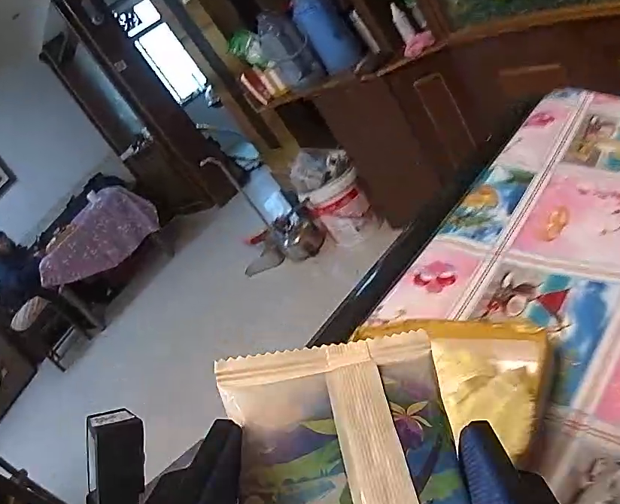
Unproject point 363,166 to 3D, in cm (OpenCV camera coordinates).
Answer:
(22.4, -36.6, 193.9)

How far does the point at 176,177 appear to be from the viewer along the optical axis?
4052mm

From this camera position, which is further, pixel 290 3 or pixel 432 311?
pixel 290 3

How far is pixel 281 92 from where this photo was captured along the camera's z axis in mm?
1986

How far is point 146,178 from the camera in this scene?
173.50 inches

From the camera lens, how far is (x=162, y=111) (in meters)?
3.66

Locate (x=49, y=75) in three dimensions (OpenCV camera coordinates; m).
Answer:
(-2.951, -2.056, 4.377)

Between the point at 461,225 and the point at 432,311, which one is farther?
the point at 461,225

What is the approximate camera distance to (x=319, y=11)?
1.60 meters

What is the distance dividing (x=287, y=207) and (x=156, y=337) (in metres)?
1.14

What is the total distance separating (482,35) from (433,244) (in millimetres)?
1081

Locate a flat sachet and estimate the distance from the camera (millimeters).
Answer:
(344, 490), 103 millimeters

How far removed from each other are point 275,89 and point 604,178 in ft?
5.80

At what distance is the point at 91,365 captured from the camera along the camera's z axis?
3107 millimetres

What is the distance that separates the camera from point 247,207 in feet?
11.66

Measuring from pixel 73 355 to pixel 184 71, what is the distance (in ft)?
10.24

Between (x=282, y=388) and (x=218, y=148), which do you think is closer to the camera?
(x=282, y=388)

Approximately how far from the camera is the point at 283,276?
2.40m
